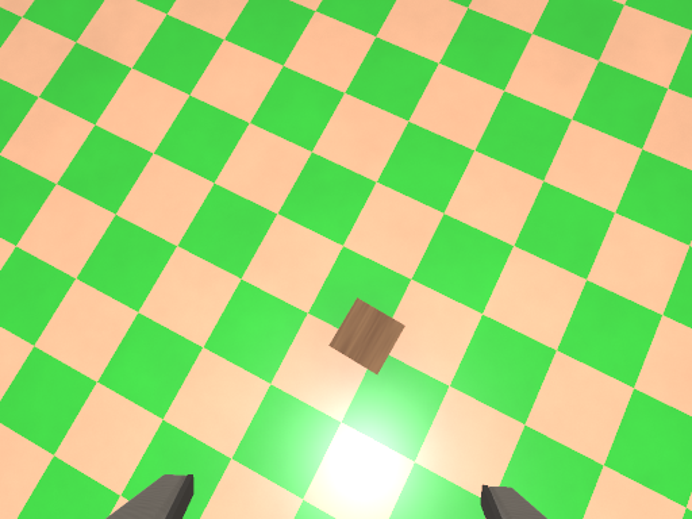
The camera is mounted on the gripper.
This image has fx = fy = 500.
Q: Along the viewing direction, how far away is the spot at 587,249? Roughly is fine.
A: approximately 0.34 metres
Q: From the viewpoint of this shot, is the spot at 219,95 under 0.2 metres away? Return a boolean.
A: false
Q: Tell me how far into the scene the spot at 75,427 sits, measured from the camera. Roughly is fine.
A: approximately 0.33 metres
